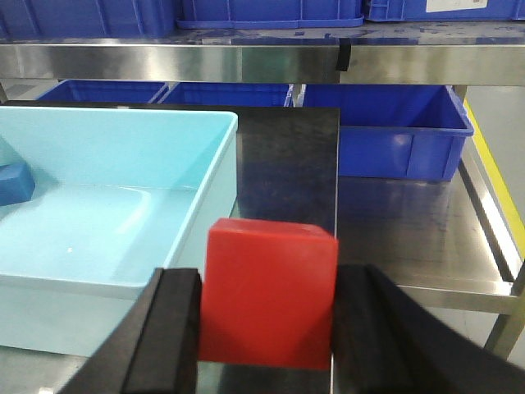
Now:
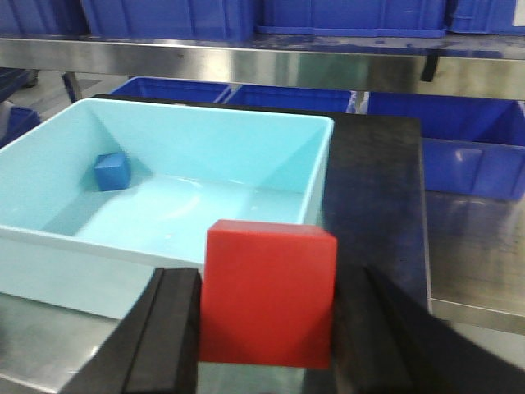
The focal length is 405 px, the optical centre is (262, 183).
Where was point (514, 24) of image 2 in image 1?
[427, 10]
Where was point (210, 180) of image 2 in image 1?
[122, 184]
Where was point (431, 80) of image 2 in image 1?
[346, 69]
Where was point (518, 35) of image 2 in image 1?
[432, 21]
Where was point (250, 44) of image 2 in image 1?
[166, 40]
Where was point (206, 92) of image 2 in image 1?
[141, 91]
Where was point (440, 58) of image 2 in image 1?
[352, 47]
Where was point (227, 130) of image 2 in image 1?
[132, 131]
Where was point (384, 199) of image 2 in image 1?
[300, 191]
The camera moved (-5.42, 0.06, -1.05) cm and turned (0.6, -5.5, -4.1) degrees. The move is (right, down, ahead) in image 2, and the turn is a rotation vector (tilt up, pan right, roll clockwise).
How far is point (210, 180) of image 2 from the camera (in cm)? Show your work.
Match in image 1: (122, 184)
Lens distortion: small
Without the rotation = (122, 184) rotated by (-0.6, 5.5, 4.1) degrees = (164, 180)
Parallax in x = 164 - 210 = -46 px
Pixels from centre = 164 - 262 = -98 px
Depth = (focal length * move right - pixels from centre * move ahead) / parallax = (405 * (-5.42) - (-98) * (-1.05)) / (-46) = (-2195.1 - 102.9) / (-46) = -2298 / (-46) = 50.0 cm
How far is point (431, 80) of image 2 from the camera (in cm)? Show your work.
Match in image 1: (346, 69)
Lens distortion: small
Without the rotation = (346, 69) rotated by (-0.6, 5.5, 4.1) degrees = (395, 79)
Parallax in x = 395 - 431 = -36 px
Pixels from centre = 395 - 262 = 133 px
Depth = (focal length * move right - pixels from centre * move ahead) / parallax = (405 * (-5.42) - 133 * (-1.05)) / (-36) = (-2195.1 - (-139.65)) / (-36) = -2055.45 / (-36) = 57.1 cm
